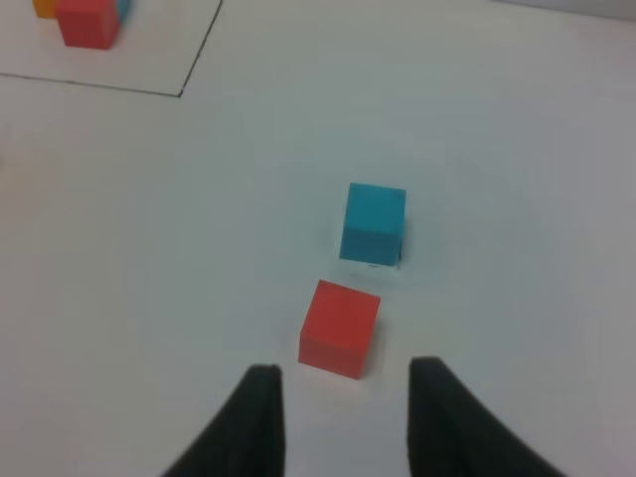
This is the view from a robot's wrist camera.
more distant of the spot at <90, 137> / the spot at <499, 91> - The spot at <499, 91>
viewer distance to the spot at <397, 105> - 21.6 inches
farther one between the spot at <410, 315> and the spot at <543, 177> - The spot at <543, 177>
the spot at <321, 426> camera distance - 14.2 inches
